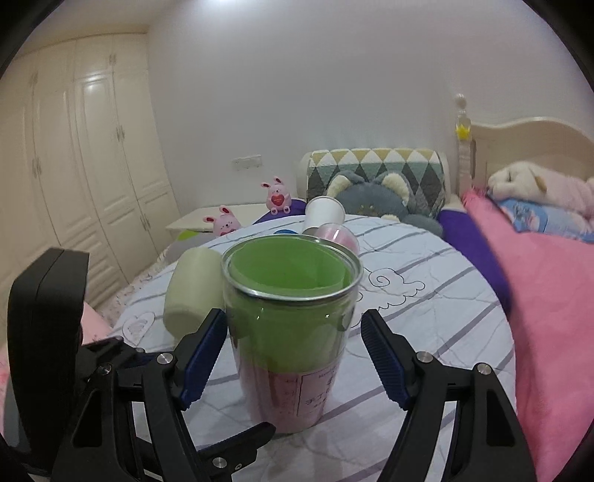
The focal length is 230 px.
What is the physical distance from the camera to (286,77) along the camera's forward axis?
0.99 metres

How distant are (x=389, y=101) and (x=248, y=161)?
3.063 feet

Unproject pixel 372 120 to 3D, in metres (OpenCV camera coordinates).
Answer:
(0.399, -0.671, 0.957)

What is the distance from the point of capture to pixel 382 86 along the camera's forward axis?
32.72 inches

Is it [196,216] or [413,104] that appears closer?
[413,104]

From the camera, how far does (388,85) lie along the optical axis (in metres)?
0.82

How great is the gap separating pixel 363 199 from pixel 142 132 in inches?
72.59

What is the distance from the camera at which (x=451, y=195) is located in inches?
35.23

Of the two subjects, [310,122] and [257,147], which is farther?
[257,147]

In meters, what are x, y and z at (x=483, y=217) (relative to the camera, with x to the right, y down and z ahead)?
(0.765, -0.148, 0.671)

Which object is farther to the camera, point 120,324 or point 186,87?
point 186,87

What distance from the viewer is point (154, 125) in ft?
4.95

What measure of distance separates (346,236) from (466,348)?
0.630ft

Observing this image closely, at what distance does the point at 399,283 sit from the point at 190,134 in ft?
5.81

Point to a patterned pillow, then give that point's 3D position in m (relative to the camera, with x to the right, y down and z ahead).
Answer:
(375, 178), at (0.346, -0.316, 0.879)

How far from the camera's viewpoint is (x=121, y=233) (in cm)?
144.4

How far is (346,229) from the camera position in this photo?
0.28 meters

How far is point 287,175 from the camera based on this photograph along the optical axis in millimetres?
1340

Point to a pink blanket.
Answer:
(550,297)
